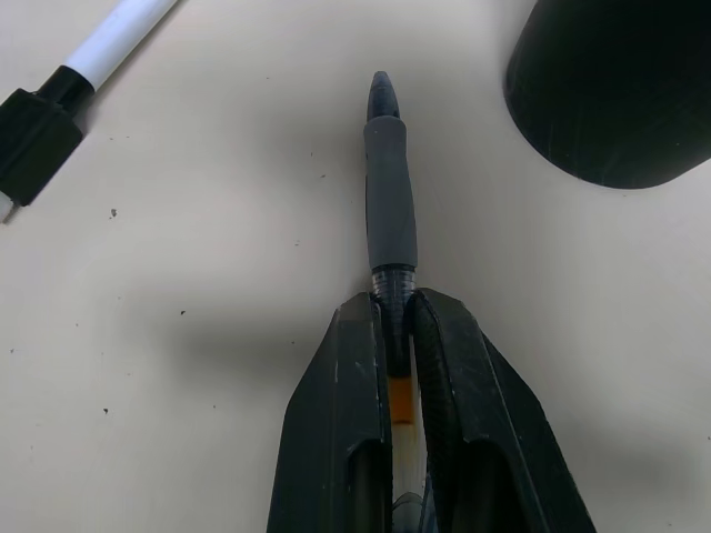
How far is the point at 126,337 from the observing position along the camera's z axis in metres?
0.10

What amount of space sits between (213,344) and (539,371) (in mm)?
74

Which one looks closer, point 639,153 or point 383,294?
point 383,294

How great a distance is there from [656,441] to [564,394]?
22 millimetres

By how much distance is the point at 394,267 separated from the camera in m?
0.10

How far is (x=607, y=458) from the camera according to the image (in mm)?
93

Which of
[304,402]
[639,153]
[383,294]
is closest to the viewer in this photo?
[304,402]

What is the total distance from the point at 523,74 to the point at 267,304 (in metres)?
0.09

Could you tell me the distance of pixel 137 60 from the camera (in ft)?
0.40

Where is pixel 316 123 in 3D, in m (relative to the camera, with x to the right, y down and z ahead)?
(-0.011, -0.039, 0.119)

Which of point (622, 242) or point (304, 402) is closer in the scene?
point (304, 402)

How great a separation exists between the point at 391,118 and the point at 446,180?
0.02 metres

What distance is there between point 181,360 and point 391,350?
1.88 inches

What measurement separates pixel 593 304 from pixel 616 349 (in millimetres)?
11

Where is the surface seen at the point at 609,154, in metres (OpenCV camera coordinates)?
(0.069, -0.031, 0.117)

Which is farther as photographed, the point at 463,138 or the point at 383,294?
the point at 463,138

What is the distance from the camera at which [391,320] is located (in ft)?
0.30

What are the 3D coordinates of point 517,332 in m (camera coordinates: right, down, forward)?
(0.037, 0.015, 0.100)

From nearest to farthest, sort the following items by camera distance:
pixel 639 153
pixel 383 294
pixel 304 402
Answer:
pixel 304 402 → pixel 383 294 → pixel 639 153

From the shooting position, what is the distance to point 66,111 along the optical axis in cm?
11.2

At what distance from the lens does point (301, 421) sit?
63 millimetres

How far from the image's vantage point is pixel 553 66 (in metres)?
0.11

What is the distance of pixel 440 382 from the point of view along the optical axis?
6.9cm
